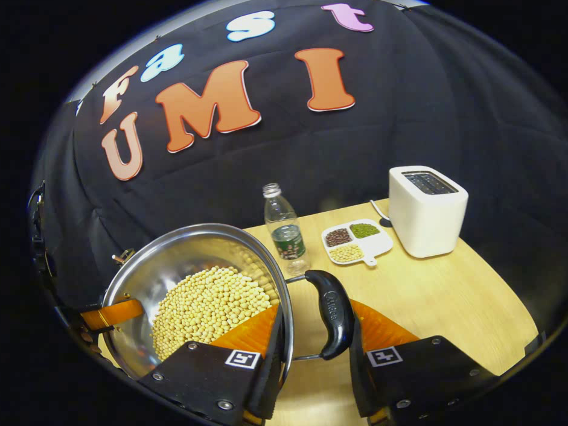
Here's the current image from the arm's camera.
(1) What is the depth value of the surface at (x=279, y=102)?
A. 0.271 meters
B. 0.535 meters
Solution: B. 0.535 meters
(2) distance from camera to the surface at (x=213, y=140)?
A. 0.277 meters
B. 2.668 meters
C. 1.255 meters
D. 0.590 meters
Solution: D. 0.590 meters
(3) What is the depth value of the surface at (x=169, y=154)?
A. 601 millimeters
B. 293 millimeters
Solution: A. 601 millimeters
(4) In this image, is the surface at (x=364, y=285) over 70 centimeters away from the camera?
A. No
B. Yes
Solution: A. No
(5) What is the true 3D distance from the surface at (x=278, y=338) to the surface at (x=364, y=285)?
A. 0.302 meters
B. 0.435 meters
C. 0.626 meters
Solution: A. 0.302 meters
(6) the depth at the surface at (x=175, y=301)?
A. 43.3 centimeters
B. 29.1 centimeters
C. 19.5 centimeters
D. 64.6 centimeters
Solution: C. 19.5 centimeters
